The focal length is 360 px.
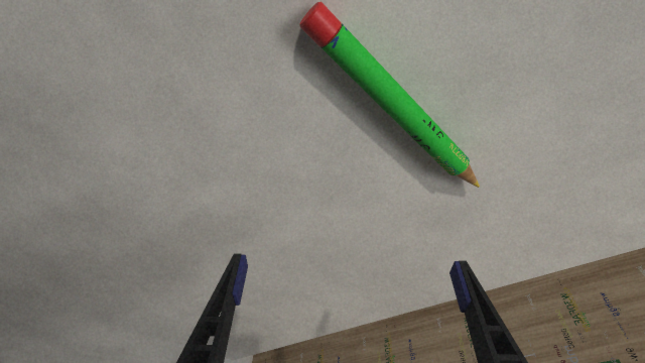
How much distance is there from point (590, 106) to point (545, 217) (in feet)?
0.277

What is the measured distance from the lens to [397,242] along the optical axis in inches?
10.47

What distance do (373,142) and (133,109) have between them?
139 mm

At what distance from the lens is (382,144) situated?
0.209 meters

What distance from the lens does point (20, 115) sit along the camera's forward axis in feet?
0.685

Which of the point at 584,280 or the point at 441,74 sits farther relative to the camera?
the point at 584,280

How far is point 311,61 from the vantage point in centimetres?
17.9

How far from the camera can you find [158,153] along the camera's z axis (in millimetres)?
222

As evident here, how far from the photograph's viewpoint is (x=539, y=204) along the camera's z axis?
234 millimetres

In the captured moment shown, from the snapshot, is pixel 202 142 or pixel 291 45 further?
pixel 202 142

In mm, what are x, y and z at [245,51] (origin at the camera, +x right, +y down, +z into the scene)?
(-38, -65, 177)

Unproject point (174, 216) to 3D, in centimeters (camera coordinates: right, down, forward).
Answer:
(-10.8, 2.5, 25.9)

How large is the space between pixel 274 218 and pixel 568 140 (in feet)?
0.620

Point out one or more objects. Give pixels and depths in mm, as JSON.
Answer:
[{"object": "marker", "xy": [384, 90], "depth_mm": 172}]

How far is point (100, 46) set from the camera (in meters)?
0.179

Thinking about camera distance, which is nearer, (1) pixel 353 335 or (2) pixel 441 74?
(2) pixel 441 74

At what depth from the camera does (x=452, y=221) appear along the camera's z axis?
0.248 metres

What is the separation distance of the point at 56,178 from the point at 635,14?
338 millimetres
